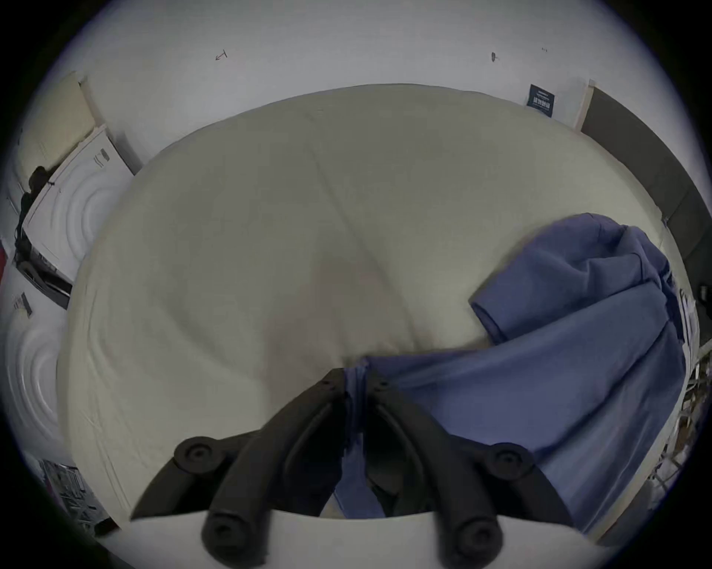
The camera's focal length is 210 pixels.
[request] From where this photo was taken, how far away is point (x=380, y=265)? Measure in m. Number only.
[reply] 0.131
[request] How far off is point (x=250, y=264) from whoever took this picture? Measure in m. Number only.
[reply] 0.140
[request] Please tell me the depth of point (x=404, y=113) as seen from the camera. Measure in m. Number only.
[reply] 0.274
